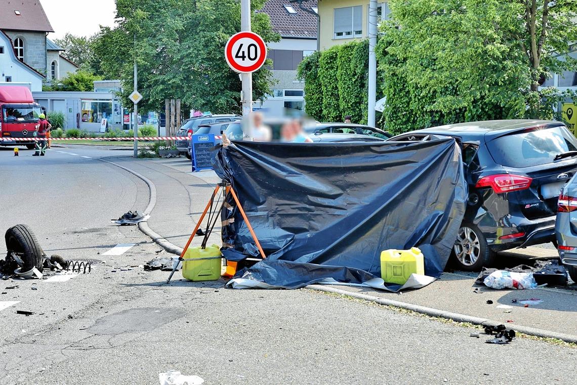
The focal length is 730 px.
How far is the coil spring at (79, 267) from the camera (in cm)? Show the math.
Edges: (67, 266), (91, 268)
Actual size ≈ 30.6 cm
Size in the image = √((91 − 67)² + (268 − 266)²) = 24 px
Depth = focal length × actual size ÷ size in the image = 730 × 30.6 ÷ 24 = 930.8 cm
